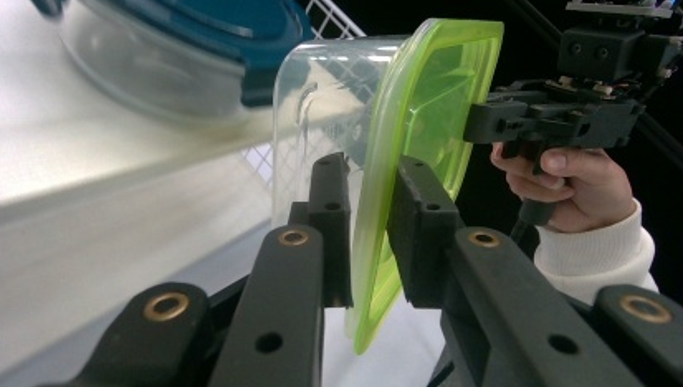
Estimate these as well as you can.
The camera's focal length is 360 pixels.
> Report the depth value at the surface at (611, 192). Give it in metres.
0.266 m.
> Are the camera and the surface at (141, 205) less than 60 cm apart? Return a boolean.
True
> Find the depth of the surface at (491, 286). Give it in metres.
0.062 m.
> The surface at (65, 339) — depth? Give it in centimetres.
28.3 cm.
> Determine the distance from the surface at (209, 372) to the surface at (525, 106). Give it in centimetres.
22.9 cm.
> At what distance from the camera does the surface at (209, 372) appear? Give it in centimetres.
5.9 cm.
